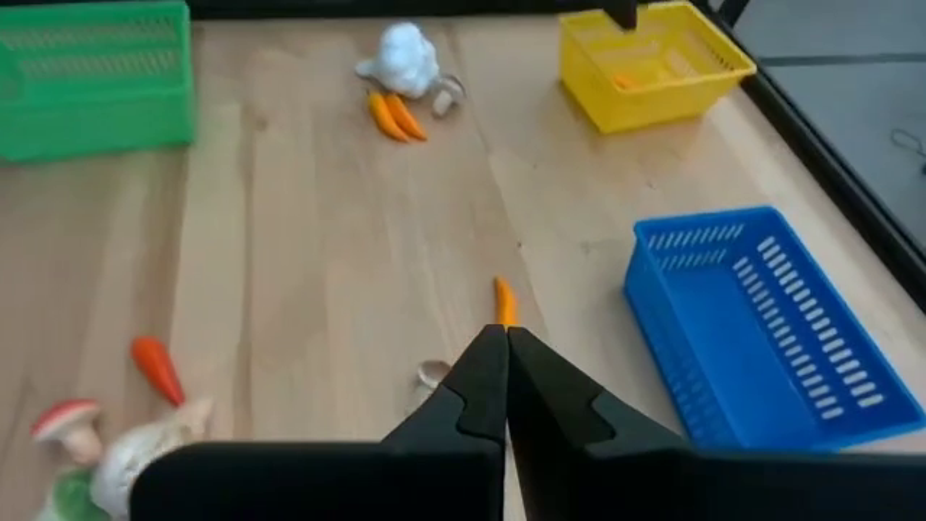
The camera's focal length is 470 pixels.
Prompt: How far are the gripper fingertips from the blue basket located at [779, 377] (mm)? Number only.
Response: 291

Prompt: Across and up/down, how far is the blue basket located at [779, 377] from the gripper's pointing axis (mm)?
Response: 200 to the right; 126 down

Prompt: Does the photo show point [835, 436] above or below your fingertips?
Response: below

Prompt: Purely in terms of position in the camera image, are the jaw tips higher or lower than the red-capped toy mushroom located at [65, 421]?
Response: higher

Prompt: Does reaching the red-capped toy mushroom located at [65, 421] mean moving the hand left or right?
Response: left

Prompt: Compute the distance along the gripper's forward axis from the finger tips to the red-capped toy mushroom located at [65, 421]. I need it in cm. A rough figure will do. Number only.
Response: 9

